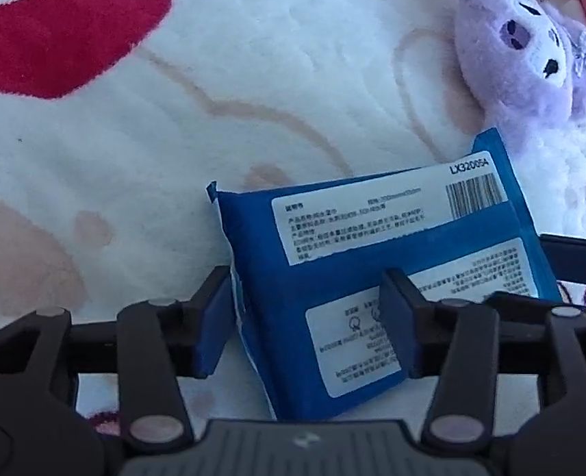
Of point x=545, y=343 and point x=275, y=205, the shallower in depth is point x=545, y=343.
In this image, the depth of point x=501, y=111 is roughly 0.201 meters.
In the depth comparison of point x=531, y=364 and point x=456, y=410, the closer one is point x=456, y=410.
